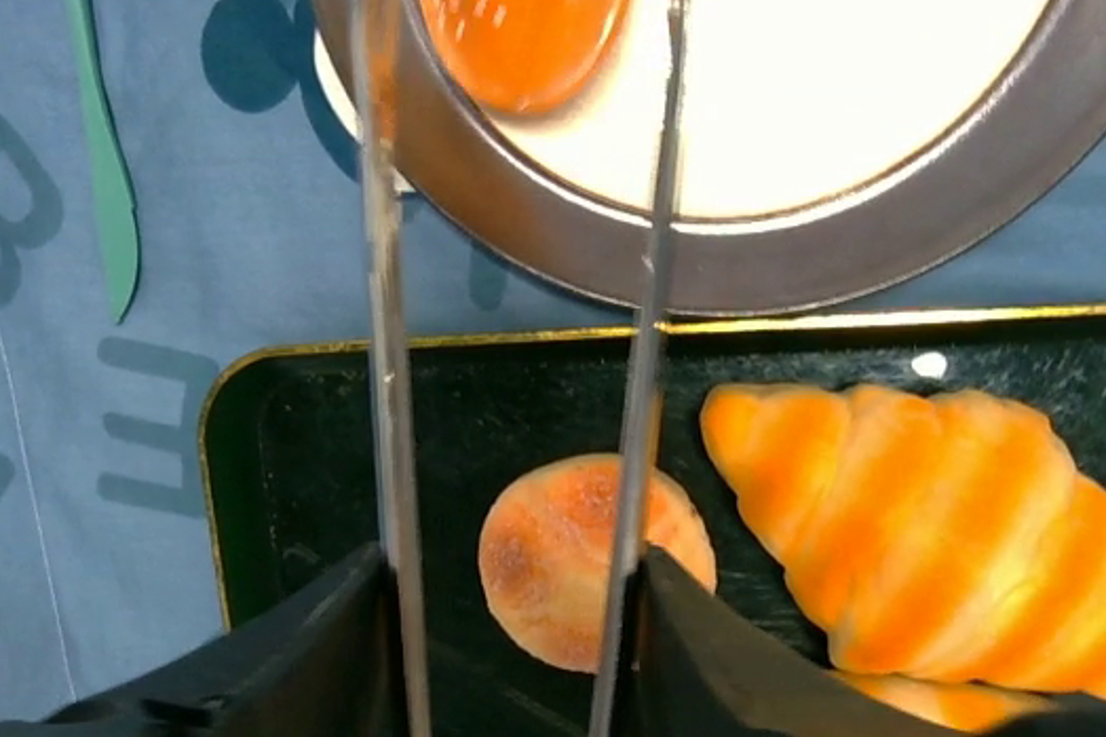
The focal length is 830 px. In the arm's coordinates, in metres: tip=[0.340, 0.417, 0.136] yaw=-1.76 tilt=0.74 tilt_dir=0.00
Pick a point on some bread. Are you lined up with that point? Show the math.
Bread: at (520, 26)
Spot straight below the gripper: (576, 484)
Offset right in the picture ≈ -0.013 m
Offset up in the picture ≈ 0.114 m
Picture right, in the arm's axes = (cos(yaw), sin(yaw)) = (cos(-1.76), sin(-1.76)) = (-0.188, -0.982)
Picture up, in the arm's axes = (-sin(yaw), cos(yaw)) = (0.982, -0.188)
Move = offset right × picture right + offset up × picture up = -0.013 × (-0.188, -0.982) + 0.114 × (0.982, -0.188) = (0.114, -0.009) m
Goal = tip + move = (0.340, 0.417) + (0.114, -0.009) = (0.454, 0.408) m
Length of the move = √(0.114² + (-0.009)²) = 0.114 m
Lined up (within 0.02 m)? 0.114 ≥ 0.02, so no
